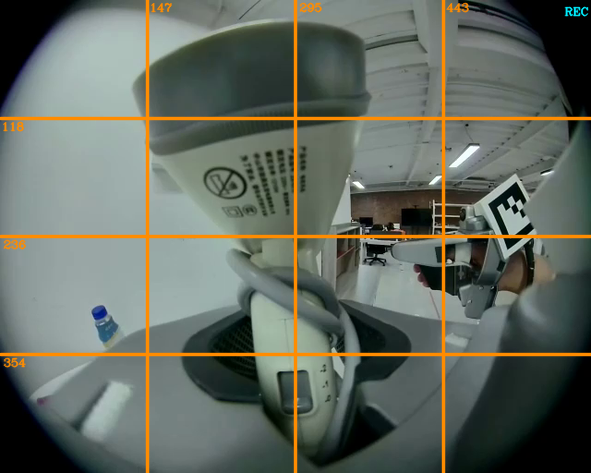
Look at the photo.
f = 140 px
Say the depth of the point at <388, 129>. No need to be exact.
Close to 1.9 m.

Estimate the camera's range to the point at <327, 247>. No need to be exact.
It's 1.2 m away.

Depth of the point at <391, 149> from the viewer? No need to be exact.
Around 2.7 m.

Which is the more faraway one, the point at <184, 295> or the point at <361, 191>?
That's the point at <361, 191>.

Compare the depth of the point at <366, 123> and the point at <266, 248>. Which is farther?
The more distant is the point at <366, 123>.

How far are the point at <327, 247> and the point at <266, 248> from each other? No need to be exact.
Close to 1.1 m.

